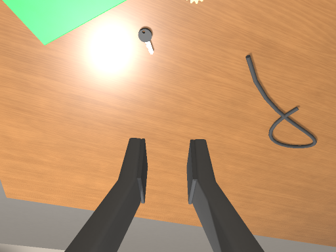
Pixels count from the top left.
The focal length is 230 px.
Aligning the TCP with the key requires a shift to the left.
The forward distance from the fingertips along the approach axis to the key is 22.8 centimeters.
